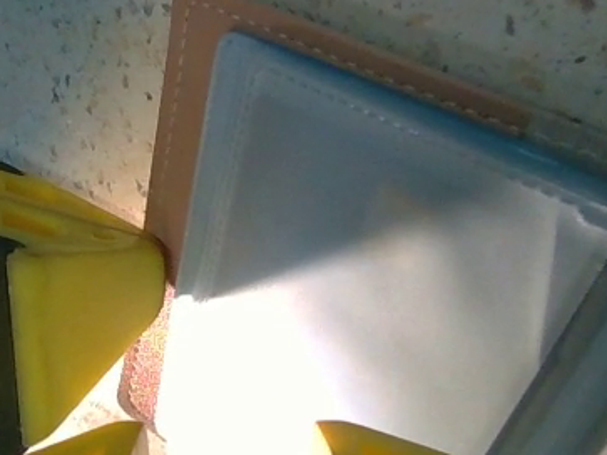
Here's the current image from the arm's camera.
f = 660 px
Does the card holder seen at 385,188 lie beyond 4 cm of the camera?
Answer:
yes
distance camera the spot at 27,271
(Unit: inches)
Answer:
roughly 3.6 in
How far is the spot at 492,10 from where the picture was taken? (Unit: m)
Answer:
roughly 0.087 m
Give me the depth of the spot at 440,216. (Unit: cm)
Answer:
roughly 8.5 cm
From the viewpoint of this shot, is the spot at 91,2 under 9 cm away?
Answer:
no
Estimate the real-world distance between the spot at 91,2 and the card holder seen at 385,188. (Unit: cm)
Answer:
roughly 7.7 cm
